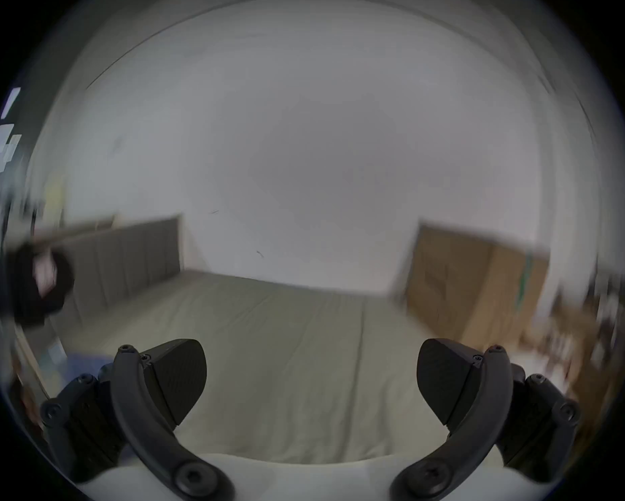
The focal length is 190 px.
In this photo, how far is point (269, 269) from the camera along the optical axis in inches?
43.66

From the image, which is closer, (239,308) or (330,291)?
(239,308)

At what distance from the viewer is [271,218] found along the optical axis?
1038 millimetres

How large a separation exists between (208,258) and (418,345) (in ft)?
3.937

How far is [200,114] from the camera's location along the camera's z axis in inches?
34.00

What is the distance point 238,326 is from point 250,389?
303 mm

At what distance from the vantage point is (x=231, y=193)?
100.1cm

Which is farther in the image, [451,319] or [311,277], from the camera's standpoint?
[311,277]

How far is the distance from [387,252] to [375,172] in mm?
462

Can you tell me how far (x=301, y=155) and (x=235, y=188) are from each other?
0.418m

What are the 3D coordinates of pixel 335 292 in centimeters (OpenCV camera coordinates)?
(12.3, 22.2, 97.9)

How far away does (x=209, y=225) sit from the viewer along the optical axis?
1048mm

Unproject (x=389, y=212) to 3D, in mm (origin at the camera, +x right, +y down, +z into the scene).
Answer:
(433, -214, 1015)

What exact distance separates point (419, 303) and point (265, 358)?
2.459 feet

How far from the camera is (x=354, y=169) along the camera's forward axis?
3.155 ft

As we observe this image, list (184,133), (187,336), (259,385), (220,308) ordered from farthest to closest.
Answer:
(184,133) → (220,308) → (187,336) → (259,385)

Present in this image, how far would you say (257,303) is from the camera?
0.851 meters

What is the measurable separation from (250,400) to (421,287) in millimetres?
900

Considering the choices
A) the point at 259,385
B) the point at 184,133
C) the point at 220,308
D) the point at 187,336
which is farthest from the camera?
the point at 184,133

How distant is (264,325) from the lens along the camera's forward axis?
685mm

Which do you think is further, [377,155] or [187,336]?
[377,155]

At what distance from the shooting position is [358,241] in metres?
1.062

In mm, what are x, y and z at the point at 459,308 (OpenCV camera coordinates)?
(556, 218, 562)
